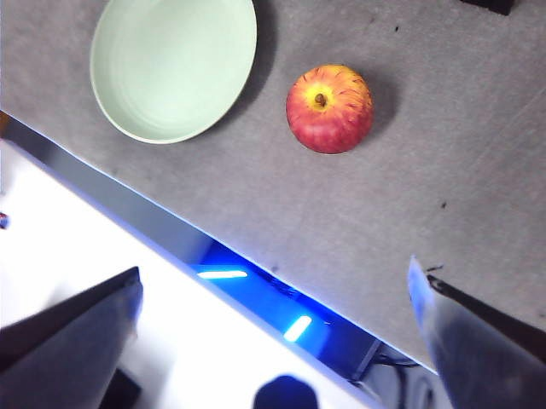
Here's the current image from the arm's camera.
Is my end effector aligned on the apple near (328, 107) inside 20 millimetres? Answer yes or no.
No
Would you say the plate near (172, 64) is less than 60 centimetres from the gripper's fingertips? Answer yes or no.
Yes
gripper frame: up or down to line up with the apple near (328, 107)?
up
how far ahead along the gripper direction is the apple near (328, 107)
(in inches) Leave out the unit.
7.7
